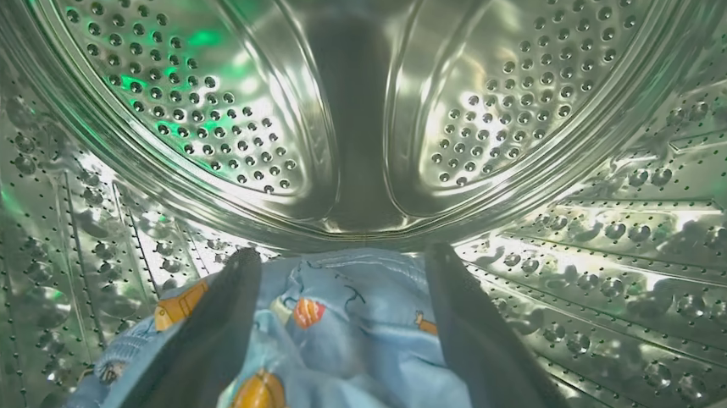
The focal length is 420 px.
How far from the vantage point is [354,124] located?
1.075 ft

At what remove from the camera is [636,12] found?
288 millimetres

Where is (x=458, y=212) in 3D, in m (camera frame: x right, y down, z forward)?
(0.086, 0.007, 0.381)

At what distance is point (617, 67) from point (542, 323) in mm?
197

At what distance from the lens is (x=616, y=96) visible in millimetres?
318

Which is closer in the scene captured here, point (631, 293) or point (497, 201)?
point (631, 293)

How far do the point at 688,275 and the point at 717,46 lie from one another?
0.504 feet

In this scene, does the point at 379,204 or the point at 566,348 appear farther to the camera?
the point at 379,204

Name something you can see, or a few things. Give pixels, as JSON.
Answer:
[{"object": "steel drum", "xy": [151, 55]}, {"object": "clothes", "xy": [355, 394]}]

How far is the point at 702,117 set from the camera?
27.1 centimetres

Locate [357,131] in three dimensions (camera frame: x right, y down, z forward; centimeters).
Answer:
(-0.5, -5.8, 33.2)

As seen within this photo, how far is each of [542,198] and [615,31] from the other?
138 mm

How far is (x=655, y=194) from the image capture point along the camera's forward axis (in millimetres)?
284

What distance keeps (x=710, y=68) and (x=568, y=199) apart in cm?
12.9

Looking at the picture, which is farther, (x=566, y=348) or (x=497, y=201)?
(x=497, y=201)

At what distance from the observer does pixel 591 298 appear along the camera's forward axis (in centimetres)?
28.6

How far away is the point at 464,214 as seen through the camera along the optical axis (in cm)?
38.1

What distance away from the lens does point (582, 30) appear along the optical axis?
30.0cm
